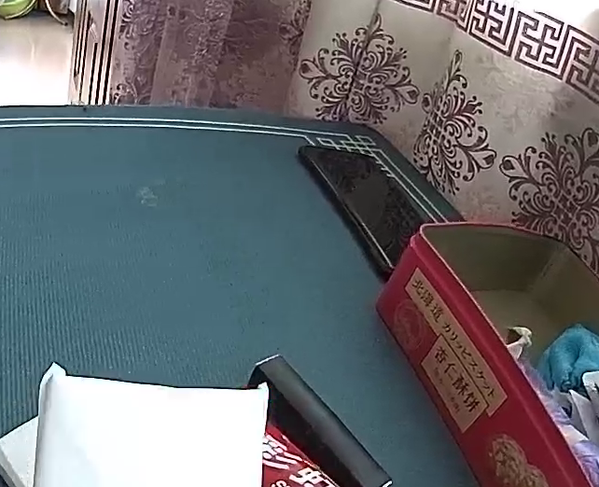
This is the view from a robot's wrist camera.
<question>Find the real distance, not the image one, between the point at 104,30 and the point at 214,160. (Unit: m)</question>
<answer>0.539 m</answer>
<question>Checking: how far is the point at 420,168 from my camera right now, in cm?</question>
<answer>56.3 cm</answer>
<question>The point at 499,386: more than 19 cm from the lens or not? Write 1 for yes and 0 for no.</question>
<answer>1</answer>
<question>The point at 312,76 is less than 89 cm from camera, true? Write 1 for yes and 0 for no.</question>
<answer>1</answer>
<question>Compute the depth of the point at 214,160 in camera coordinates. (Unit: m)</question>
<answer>0.440 m</answer>
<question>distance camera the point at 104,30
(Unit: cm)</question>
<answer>83.9 cm</answer>
